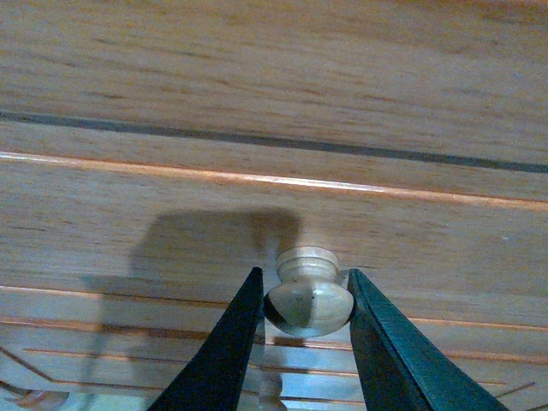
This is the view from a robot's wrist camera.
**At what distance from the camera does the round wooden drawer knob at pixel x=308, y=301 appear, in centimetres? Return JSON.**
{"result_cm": 8.3}

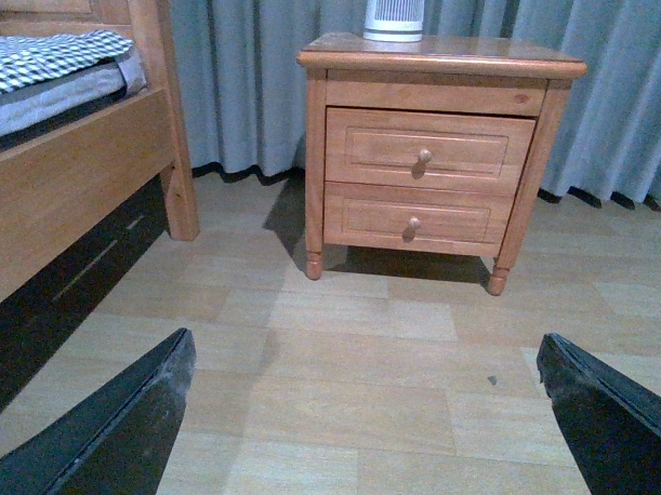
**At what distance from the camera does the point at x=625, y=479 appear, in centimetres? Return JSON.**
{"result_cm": 7.6}

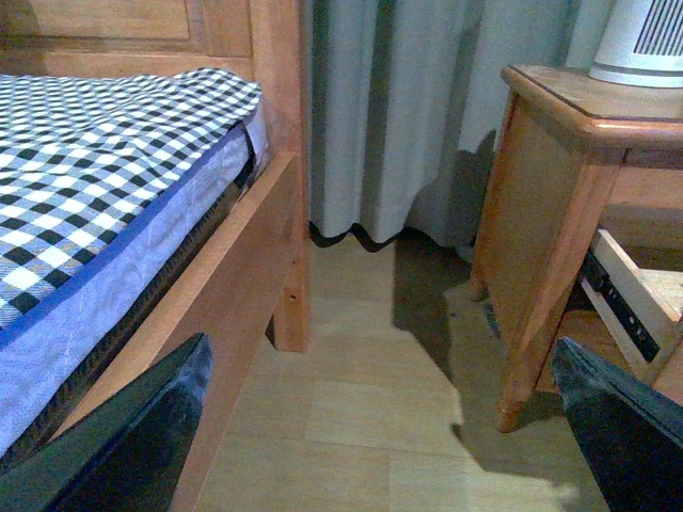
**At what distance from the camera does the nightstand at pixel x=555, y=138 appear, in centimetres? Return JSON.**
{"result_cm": 51.6}

